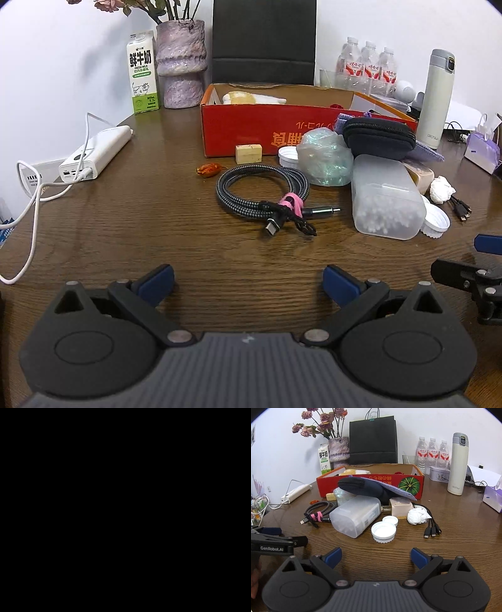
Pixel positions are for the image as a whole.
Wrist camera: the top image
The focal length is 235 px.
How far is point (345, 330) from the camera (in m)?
0.06
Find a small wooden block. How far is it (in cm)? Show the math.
Position in the image: (249, 154)
Endpoints: (235, 155), (262, 153)
Size in the image = sqrt((262 - 235)^2 + (155 - 153)^2) = 27 px
Real size: about 3.3 cm
Distance from the camera = focal length * real size / size in the image = 235 * 3.3 / 27 = 28.7 cm
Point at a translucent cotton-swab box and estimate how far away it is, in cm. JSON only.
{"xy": [385, 197], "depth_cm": 16.1}
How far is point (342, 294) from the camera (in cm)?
10.8
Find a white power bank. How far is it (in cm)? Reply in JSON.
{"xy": [97, 150], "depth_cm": 27.1}
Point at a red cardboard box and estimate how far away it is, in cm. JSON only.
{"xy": [251, 125], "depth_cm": 26.8}
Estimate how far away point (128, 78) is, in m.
0.57
